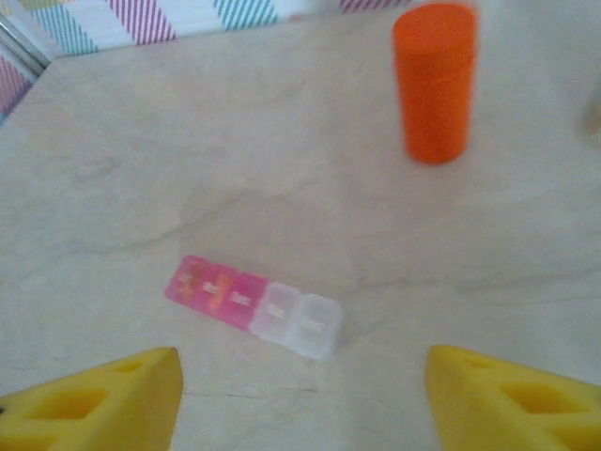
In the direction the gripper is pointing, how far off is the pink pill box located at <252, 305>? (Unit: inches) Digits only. 5.7
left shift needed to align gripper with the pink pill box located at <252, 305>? yes
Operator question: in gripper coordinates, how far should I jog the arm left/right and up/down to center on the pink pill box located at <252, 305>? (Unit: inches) 1.3 left and 3.8 down
